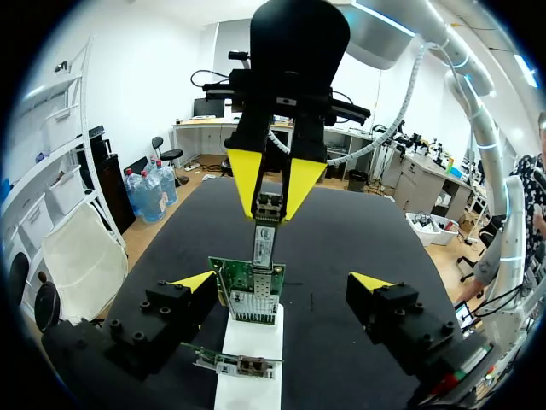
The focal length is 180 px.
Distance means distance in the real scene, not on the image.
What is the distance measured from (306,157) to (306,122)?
0.107ft

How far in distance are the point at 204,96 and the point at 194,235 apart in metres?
3.31

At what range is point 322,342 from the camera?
0.660ft

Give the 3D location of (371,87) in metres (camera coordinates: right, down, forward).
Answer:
(1.439, -1.934, 2.112)

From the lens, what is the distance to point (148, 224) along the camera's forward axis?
1.42 meters

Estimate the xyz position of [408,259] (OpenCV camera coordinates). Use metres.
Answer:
(0.306, 0.121, 0.342)

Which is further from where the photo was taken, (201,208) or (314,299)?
(201,208)

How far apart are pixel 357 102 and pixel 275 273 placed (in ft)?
9.86

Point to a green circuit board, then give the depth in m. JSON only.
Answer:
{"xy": [247, 288], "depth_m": 0.159}

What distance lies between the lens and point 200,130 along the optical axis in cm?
281.6

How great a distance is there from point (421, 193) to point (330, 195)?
156.0cm

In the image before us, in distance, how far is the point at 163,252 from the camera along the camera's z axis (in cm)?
30.6

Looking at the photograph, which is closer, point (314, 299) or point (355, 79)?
point (314, 299)

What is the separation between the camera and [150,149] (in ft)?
6.02

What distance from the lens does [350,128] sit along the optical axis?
2.31 metres

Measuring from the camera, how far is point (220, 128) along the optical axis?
2.76 metres

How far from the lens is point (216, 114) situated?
2624 millimetres

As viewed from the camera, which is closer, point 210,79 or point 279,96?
point 279,96

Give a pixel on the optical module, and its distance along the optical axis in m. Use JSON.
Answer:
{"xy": [265, 242], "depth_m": 0.112}
